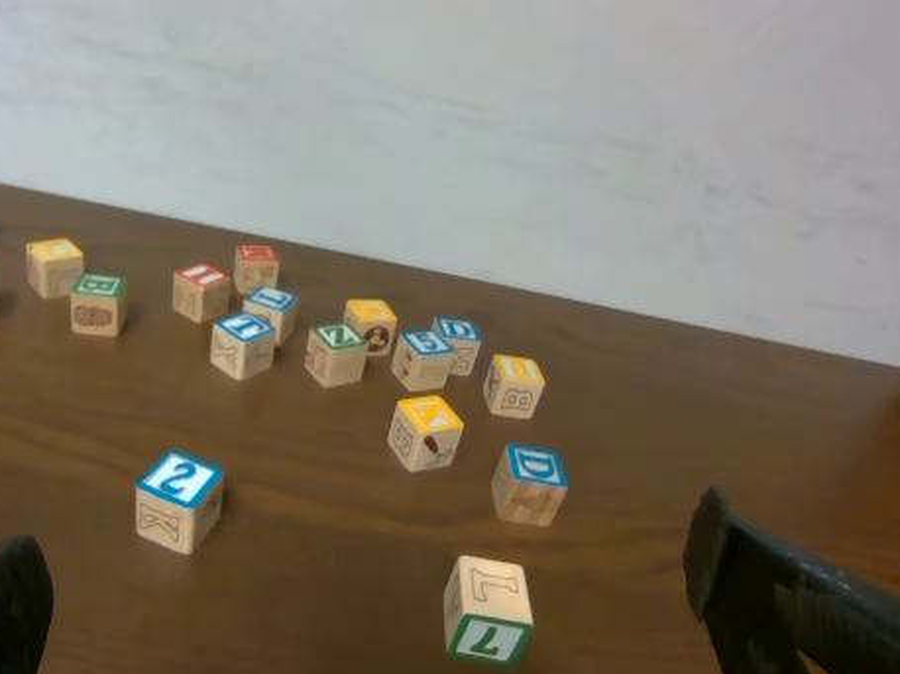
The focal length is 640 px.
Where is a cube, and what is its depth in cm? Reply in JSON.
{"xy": [181, 484], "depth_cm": 28.7}
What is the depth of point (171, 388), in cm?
39.2
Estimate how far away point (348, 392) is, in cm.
42.4
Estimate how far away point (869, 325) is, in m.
0.613
